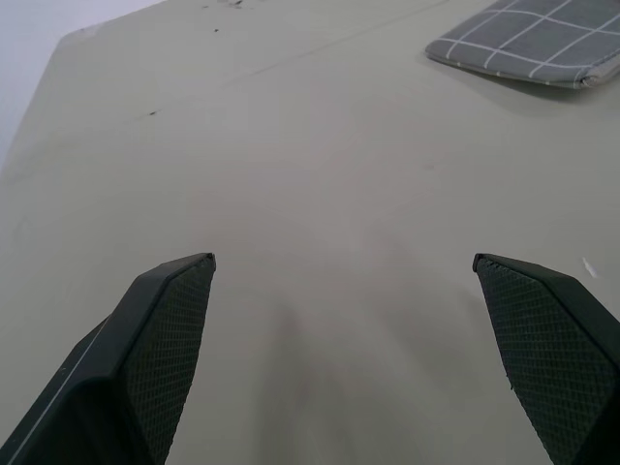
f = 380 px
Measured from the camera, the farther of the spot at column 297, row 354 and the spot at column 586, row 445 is the spot at column 297, row 354.
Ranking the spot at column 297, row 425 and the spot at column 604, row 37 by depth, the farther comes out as the spot at column 604, row 37.
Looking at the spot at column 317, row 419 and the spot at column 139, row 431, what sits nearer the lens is the spot at column 139, row 431.
